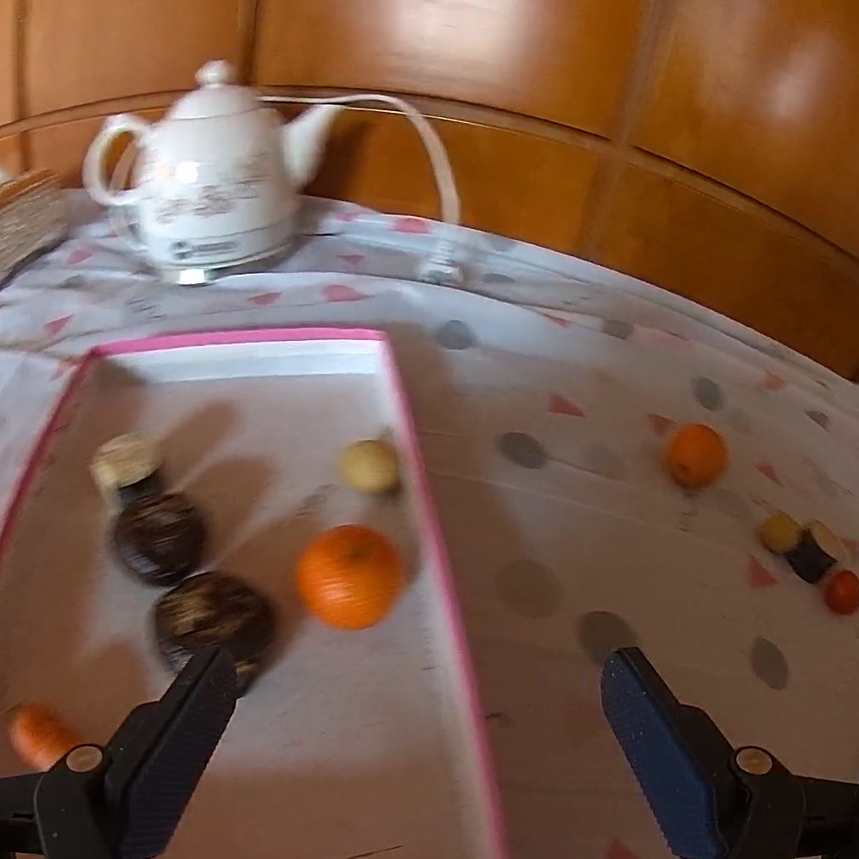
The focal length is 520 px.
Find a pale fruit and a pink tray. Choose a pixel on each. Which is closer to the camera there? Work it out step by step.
Pale fruit: pixel (370, 467), depth ≈ 23.5 cm
Pink tray: pixel (454, 638), depth ≈ 17.2 cm
Comparison: 17.2 < 23.5
Closer to the camera: pink tray
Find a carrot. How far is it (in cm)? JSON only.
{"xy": [41, 734], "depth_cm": 12.9}
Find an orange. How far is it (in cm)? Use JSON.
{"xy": [348, 577], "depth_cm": 17.8}
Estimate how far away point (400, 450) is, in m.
0.243
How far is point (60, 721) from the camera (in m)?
0.140
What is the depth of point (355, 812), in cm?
15.2
